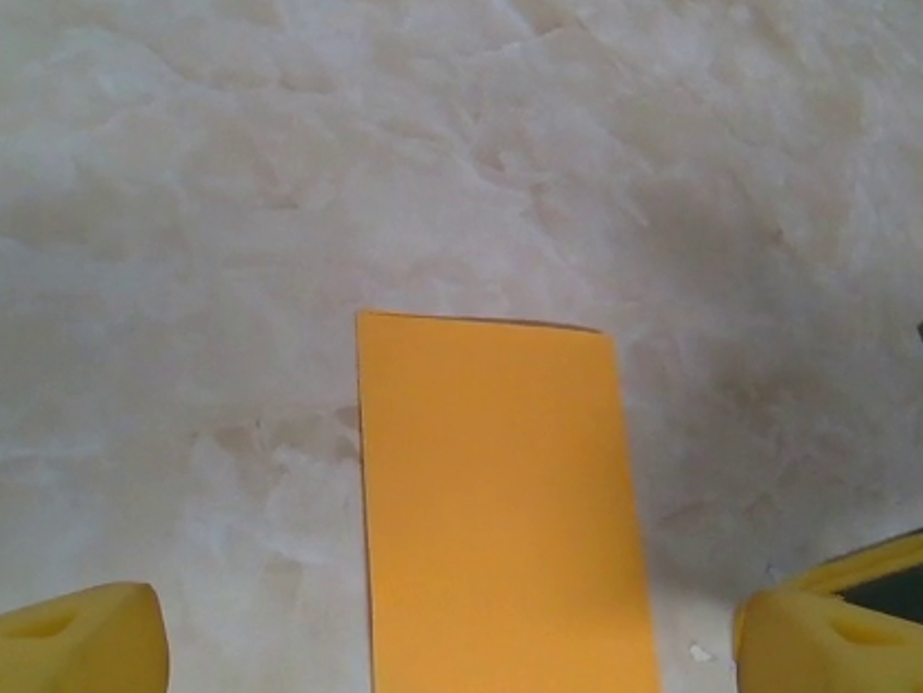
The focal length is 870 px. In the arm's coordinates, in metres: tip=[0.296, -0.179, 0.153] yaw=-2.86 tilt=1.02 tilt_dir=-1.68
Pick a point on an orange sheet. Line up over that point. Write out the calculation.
Orange sheet: pixel (516, 680)
Spot straight below the gripper: (138, 682)
Error right in the picture: about 0.106 m
Error up in the picture: about 0.005 m
Picture right, in the arm's axes = (cos(yaw), sin(yaw)) = (cos(-2.86), sin(-2.86)) = (-0.961, -0.278)
Picture up, in the arm's axes = (-sin(yaw), cos(yaw)) = (0.278, -0.961)
Move = error right * picture right + error up * picture up = 0.106 * (-0.961, -0.278) + 0.005 * (0.278, -0.961) = (-0.100, -0.034) m
New position = tip + move = (0.296, -0.179) + (-0.100, -0.034) = (0.196, -0.213) m
Length of the move = sqrt((-0.100)^2 + (-0.034)^2) = 0.106 m
Lined up to begin with (within 0.02 m)? 0.106 >= 0.02, so no
